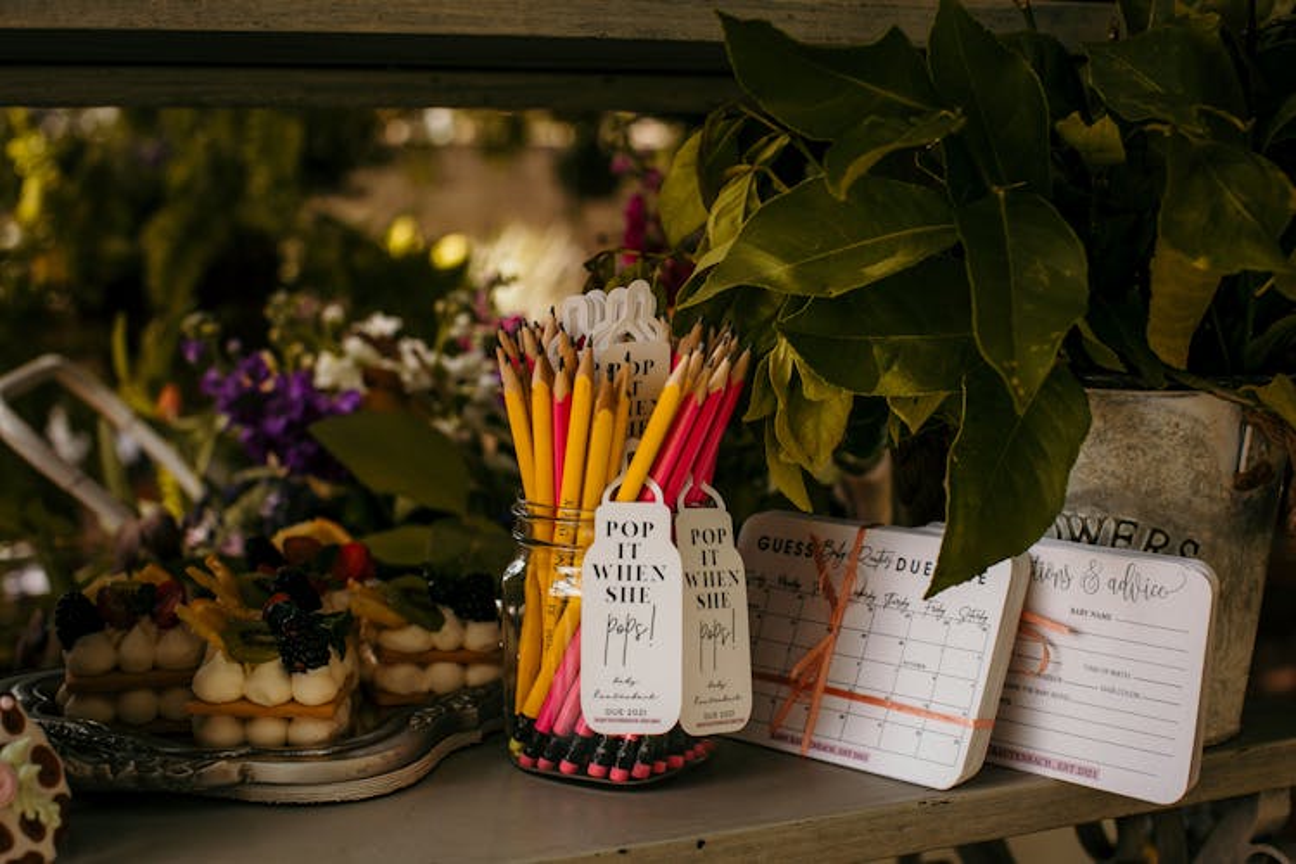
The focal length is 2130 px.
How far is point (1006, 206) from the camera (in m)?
0.88
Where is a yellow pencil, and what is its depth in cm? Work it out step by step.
Position in the image: (540, 531)
Edges: (519, 707), (543, 358)
Span in pixels = √((543 - 519)² + (707 - 358)²) = 350 px
Actual span ≈ 16.3 cm
Distance from the camera = focal length · actual span / span in pixels = 2130 · 16.3 / 350 = 99.2 cm
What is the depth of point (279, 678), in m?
0.97
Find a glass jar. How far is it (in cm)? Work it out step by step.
Position in the image: (560, 664)
Edges: (515, 505), (602, 781)
Span in pixels = √((602 - 515)² + (781 - 505)²) = 289 px
Actual span ≈ 13.3 cm
Distance from the camera = focal length · actual span / span in pixels = 2130 · 13.3 / 289 = 98.0 cm
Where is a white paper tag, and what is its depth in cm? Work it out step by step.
Position in the image: (714, 622)
Edges: (705, 488), (719, 733)
Span in pixels = √((719 - 705)² + (733 - 488)²) = 245 px
Actual span ≈ 11.2 cm
Distance from the camera = focal length · actual span / span in pixels = 2130 · 11.2 / 245 = 97.4 cm
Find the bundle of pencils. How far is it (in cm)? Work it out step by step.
Position in the image: (565, 503)
Edges: (559, 769), (624, 365)
Span in pixels = √((624 - 559)² + (769 - 365)²) = 409 px
Actual span ≈ 18.7 cm
Distance from the camera = focal length · actual span / span in pixels = 2130 · 18.7 / 409 = 97.4 cm
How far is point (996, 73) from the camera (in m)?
0.90
